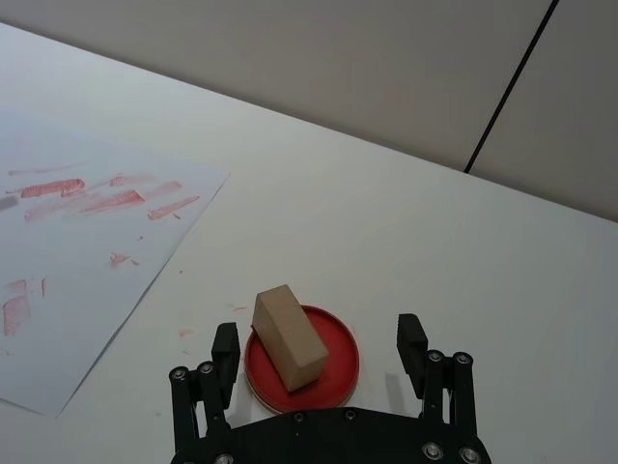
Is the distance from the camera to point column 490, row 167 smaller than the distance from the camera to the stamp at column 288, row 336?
no
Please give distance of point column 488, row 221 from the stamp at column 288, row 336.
roughly 241 mm
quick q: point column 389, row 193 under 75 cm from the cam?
yes
